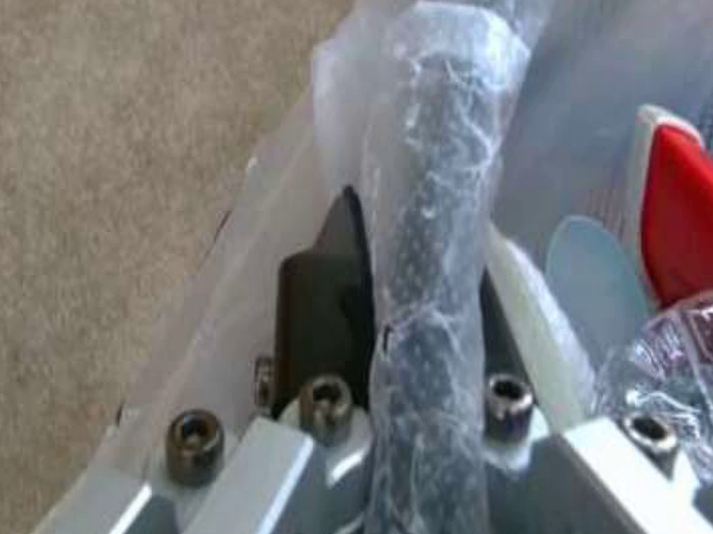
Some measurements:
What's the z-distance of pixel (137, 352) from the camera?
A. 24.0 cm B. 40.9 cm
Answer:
B
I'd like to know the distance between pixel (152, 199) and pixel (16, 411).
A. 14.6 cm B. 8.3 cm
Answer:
A
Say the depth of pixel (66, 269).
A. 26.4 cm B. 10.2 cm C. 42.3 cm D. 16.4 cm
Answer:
C
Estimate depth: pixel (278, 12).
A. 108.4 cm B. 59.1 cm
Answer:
B
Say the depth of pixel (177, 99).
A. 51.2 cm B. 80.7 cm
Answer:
A
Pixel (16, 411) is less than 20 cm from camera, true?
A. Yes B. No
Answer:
B
